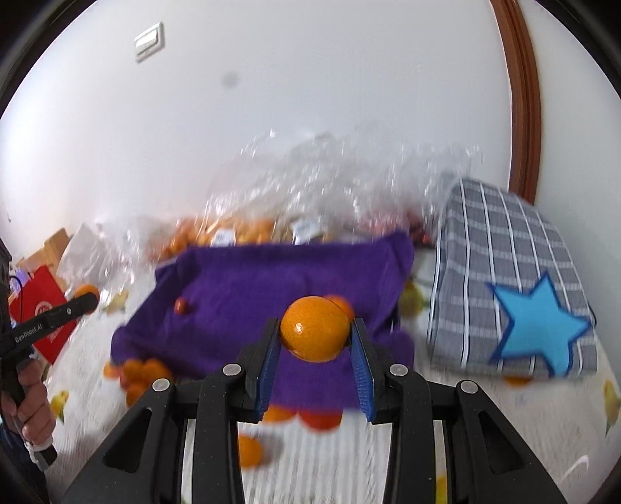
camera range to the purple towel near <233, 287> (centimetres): 33
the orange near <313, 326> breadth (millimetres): 32
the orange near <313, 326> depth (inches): 4
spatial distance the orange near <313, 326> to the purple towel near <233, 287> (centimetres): 26
